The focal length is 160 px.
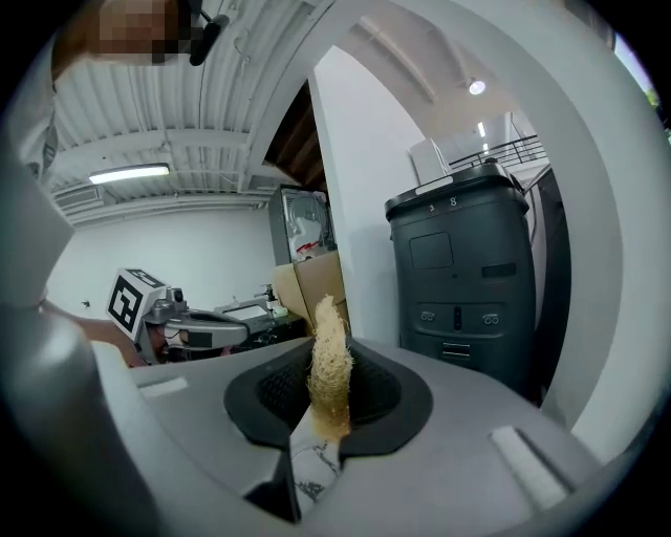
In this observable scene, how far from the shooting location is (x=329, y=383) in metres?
0.080

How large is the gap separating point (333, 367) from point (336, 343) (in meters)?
0.015

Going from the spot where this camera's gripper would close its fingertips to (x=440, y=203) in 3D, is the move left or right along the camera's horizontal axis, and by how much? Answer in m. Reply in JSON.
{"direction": "right", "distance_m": 0.378}

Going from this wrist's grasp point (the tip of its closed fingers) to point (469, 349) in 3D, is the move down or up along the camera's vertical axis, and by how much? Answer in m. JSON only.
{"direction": "down", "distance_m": 0.261}

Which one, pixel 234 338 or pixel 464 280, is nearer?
pixel 234 338

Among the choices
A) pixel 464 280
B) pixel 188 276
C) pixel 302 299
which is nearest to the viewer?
pixel 464 280

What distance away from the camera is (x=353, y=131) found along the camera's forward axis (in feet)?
2.960

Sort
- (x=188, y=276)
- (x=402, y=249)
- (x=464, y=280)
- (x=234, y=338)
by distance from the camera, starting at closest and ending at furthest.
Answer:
1. (x=234, y=338)
2. (x=464, y=280)
3. (x=402, y=249)
4. (x=188, y=276)

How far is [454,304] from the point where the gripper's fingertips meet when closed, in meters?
0.570

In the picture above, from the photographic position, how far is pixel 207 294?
91.36 inches

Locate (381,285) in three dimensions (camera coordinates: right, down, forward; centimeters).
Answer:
(26.0, 13.3, 86.3)

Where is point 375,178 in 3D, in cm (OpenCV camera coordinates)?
(27.2, -55.3, 96.2)

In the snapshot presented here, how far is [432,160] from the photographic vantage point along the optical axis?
4.151 feet

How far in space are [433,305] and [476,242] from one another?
27.2 centimetres

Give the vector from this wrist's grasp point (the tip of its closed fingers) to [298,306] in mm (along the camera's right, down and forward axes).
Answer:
(-187, 183, 701)

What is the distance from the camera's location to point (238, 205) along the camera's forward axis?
2.767 meters

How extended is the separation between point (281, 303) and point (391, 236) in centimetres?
82.5

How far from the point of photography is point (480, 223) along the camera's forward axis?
39.0cm

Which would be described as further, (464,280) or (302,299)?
(302,299)

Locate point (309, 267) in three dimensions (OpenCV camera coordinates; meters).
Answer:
(-0.118, 0.027, 0.733)

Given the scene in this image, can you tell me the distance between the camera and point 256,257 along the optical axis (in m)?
2.942

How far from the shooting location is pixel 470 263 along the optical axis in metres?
0.425

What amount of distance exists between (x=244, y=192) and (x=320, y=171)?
145.7 cm

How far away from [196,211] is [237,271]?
1.408 m

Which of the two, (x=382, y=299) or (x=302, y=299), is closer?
(x=302, y=299)

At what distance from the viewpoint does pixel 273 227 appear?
178.9 centimetres

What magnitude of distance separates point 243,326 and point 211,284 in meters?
3.049
